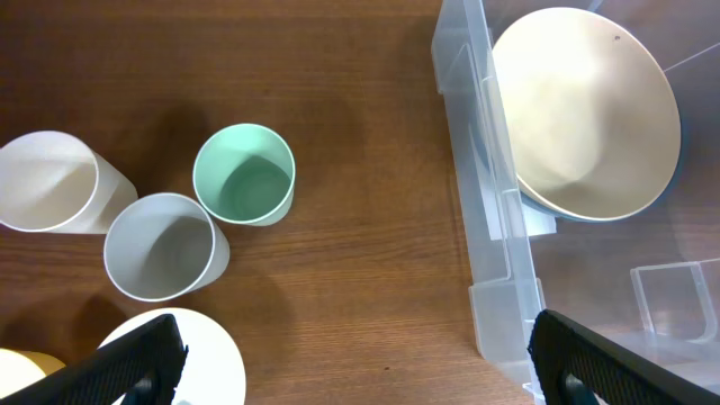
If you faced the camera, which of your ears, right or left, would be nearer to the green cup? Right.
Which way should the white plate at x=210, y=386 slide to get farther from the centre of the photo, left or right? Left.
